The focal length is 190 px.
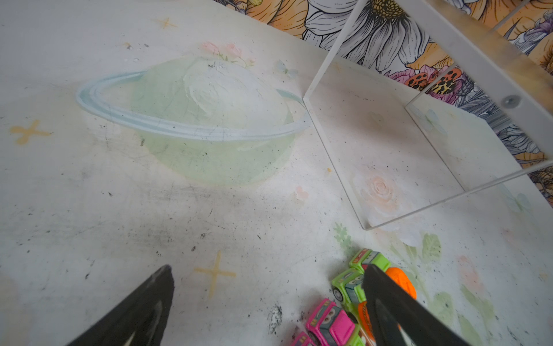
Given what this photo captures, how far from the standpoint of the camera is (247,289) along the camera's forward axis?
0.159 metres

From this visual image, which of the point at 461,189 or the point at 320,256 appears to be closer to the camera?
the point at 320,256

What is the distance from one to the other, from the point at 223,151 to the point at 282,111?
114 millimetres

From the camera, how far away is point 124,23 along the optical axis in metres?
0.255

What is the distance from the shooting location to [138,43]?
24.6 centimetres

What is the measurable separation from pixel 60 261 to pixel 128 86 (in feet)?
0.534

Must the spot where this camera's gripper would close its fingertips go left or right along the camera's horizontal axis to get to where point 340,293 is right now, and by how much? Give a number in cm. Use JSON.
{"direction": "right", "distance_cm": 6.4}

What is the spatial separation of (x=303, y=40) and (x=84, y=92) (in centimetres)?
39.4

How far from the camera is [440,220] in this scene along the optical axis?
29.5 cm

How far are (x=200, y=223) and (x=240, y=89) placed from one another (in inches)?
7.17

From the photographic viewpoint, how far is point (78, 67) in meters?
0.200

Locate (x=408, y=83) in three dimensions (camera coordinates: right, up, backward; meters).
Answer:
(0.388, 0.217, -0.542)

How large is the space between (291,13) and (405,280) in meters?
0.466

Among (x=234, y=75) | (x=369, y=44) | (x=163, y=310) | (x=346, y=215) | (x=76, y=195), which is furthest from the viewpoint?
(x=369, y=44)

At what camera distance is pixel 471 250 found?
0.286 meters

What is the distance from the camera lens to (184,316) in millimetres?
137

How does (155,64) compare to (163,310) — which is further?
(155,64)

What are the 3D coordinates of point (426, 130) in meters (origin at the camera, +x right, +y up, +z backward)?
(0.349, 0.076, -0.430)

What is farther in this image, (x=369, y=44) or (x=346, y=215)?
(x=369, y=44)

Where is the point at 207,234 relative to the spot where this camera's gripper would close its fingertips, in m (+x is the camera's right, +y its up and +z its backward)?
(-0.053, -0.004, -0.074)

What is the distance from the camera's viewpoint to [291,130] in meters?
0.272

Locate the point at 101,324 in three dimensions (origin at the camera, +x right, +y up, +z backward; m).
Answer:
(-0.054, -0.048, -0.063)

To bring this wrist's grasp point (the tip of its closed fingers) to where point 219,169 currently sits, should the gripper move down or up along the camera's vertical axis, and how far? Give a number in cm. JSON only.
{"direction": "up", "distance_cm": 4.9}

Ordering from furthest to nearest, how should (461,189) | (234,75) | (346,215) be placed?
(461,189), (234,75), (346,215)

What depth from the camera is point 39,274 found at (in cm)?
12.2

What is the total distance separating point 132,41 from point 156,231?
0.758 ft

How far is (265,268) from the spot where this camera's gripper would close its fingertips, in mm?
85
